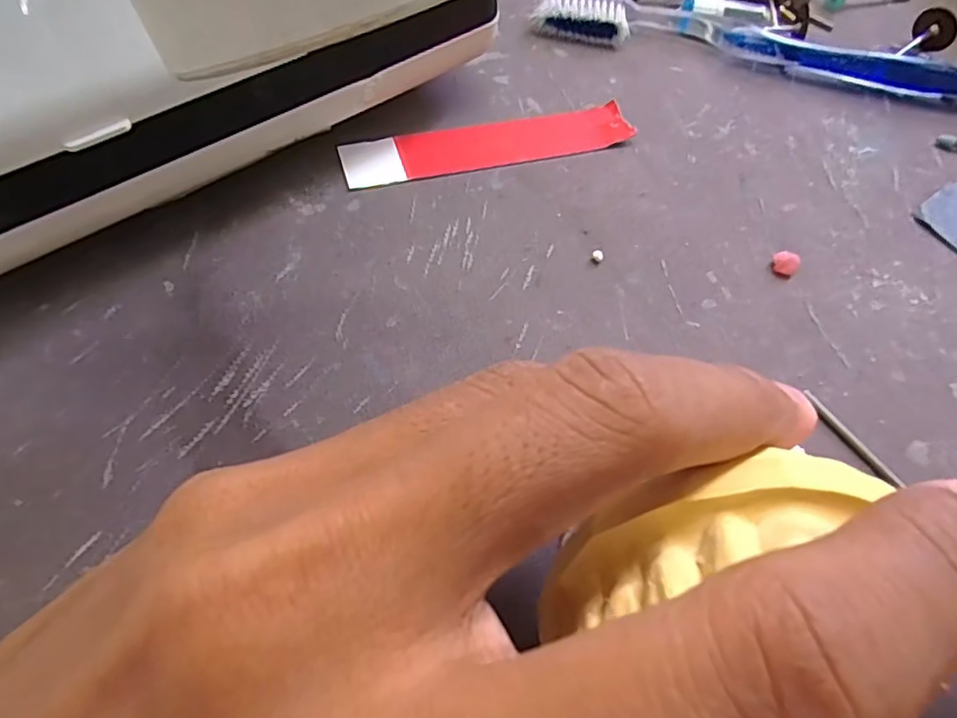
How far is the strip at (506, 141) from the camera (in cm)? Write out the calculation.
Edges: (342, 168), (629, 122)
Physical size ≈ 10.0 cm
Apparent size = √((629 − 342)² + (168 − 122)²) = 291 px
Focal length ≈ 590 px
Distance = focal length × physical size ÷ apparent size = 590 × 10.0 ÷ 291 = 20.3 cm
